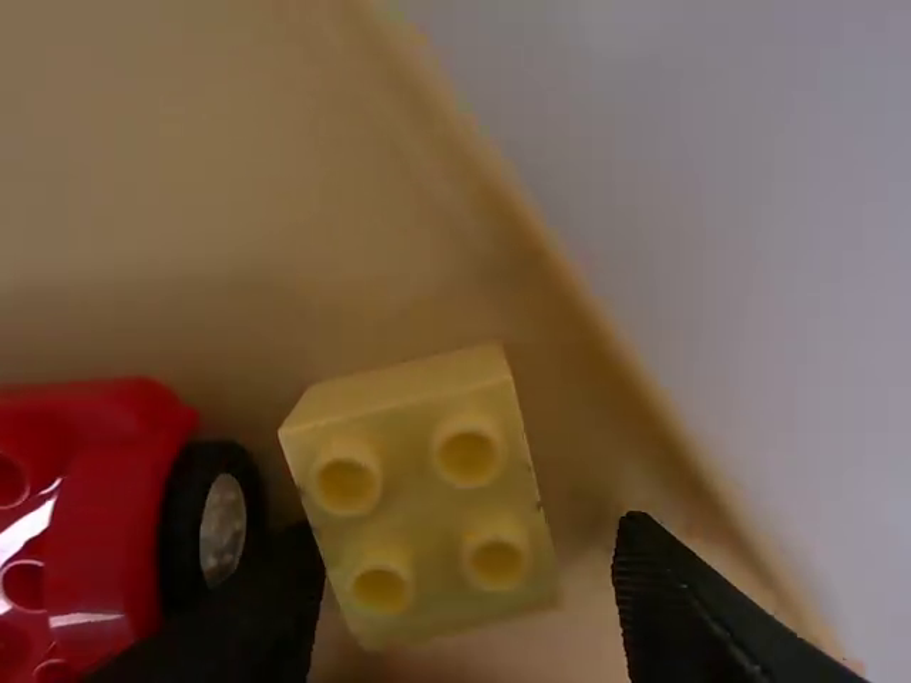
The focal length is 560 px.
Does the pale yellow four-stud block seen at (424, 493) have a width larger than 80 mm?
Nope.
